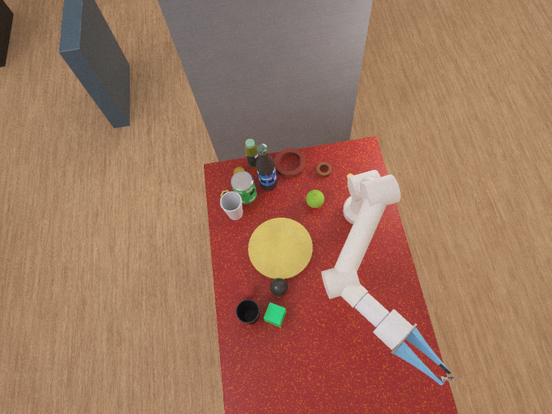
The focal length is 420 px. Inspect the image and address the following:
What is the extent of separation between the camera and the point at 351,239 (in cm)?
108.8

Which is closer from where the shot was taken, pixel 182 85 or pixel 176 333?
pixel 176 333

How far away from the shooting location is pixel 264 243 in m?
1.375

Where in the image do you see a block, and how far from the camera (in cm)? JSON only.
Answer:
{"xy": [274, 315], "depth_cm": 123.3}

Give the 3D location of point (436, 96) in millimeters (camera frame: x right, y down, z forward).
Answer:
(1007, -692, 2634)

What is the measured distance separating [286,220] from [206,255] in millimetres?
1030

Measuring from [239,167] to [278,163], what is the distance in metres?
0.136

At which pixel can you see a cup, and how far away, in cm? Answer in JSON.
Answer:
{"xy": [232, 204], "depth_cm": 141.5}

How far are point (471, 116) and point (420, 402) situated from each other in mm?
1942

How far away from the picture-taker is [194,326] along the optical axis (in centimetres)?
215.6

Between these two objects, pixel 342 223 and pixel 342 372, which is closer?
pixel 342 372

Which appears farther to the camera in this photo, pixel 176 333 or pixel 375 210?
pixel 176 333

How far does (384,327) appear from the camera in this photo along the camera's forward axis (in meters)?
1.020

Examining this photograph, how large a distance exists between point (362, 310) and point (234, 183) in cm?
56.9

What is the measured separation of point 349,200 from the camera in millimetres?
1384

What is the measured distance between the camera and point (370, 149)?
1.497 m

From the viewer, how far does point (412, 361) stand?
3.287 feet

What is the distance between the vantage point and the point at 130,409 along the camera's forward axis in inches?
79.37

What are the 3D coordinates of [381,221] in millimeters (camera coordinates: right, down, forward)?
(347, 47, 1383)

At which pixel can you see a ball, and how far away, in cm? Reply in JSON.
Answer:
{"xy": [278, 287], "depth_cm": 126.0}
